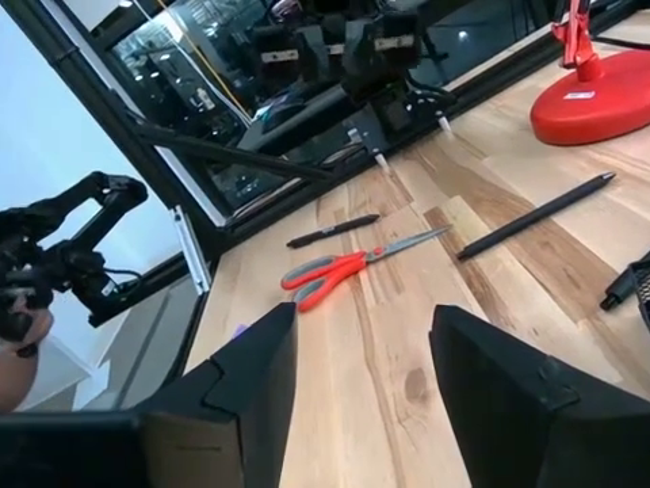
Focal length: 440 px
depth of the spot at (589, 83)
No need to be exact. around 46 cm
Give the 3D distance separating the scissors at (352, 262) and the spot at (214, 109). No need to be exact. around 325 cm
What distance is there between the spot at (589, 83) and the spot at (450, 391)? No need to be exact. around 49 cm
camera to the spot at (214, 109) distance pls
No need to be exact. around 342 cm
